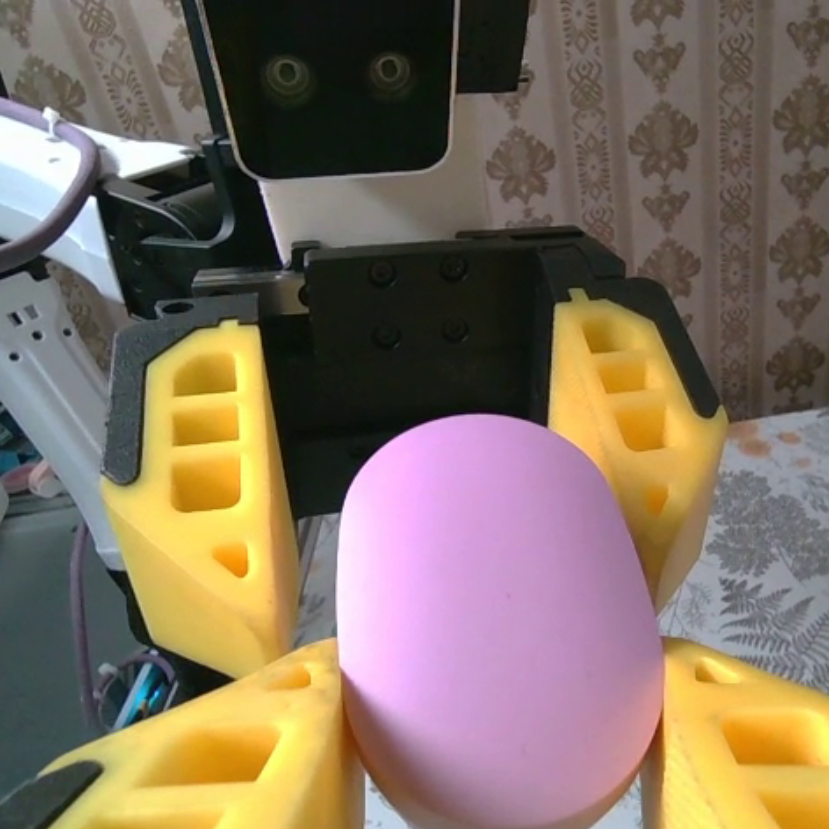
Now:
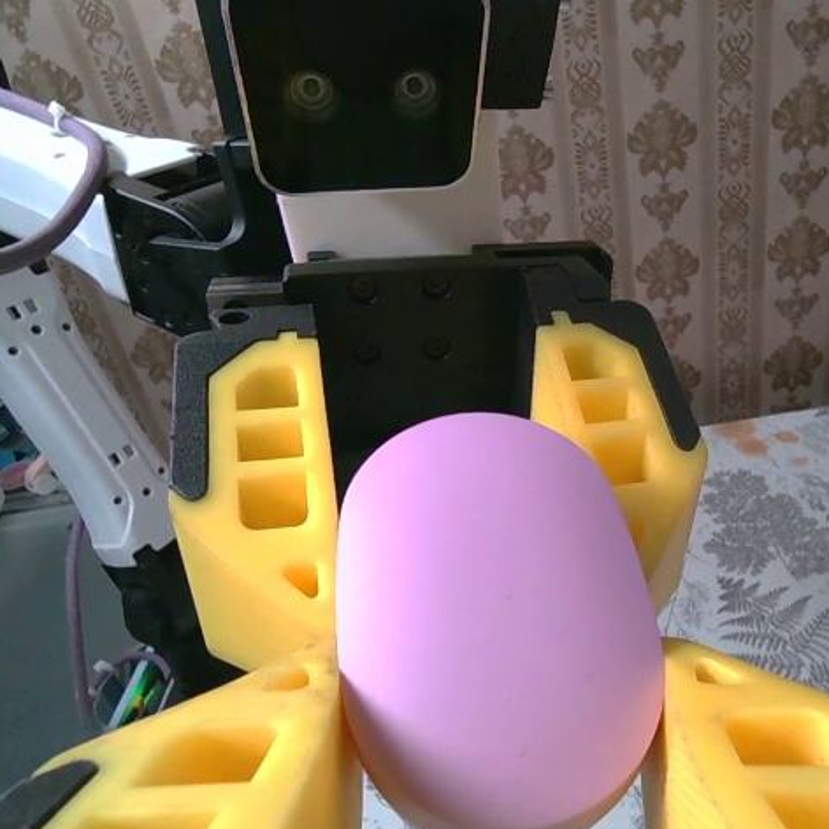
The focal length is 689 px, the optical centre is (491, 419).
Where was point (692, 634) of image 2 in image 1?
[695, 635]
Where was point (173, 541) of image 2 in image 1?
hidden
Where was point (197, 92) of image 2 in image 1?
[198, 95]
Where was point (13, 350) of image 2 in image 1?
[14, 356]
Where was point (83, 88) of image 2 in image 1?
[85, 93]
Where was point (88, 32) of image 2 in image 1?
[90, 37]
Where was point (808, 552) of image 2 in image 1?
[811, 553]
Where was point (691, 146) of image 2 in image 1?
[692, 147]
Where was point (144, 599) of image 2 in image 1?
moved
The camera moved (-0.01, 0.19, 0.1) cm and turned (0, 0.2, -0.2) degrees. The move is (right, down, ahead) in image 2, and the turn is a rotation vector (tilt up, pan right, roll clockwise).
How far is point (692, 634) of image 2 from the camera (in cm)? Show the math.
Same point in image 1: (695, 635)
Lens distortion: small
Without the rotation = (695, 635) rotated by (0, -0.2, 0.2) degrees = (692, 635)
Shift in y = 635 - 634 = 1 px, too small to triangulate
Estimated depth: about 51.2 cm
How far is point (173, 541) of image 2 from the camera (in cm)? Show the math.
Same point in image 1: hidden, so can't triangulate
Estimated depth: about 46.4 cm
